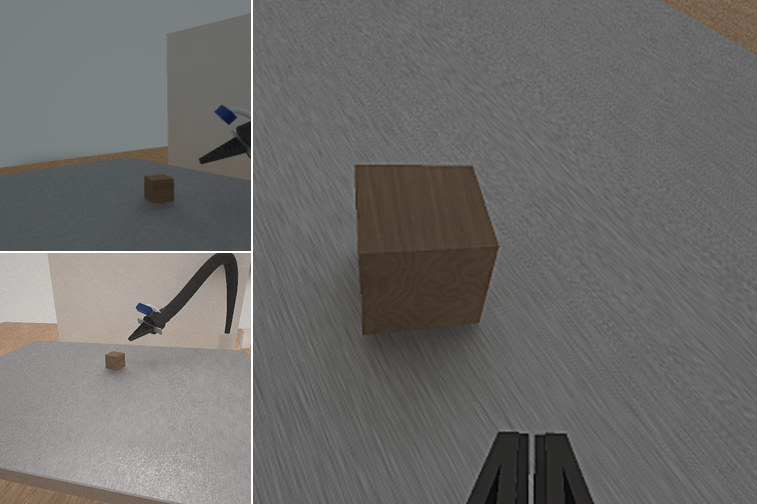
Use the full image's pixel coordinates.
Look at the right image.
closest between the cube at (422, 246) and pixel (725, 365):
The cube at (422, 246).
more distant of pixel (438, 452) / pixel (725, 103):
Pixel (725, 103).
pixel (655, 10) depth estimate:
0.566 m.
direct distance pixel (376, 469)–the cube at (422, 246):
0.073 m.
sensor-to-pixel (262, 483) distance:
0.148 m.
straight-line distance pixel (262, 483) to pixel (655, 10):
0.613 m.
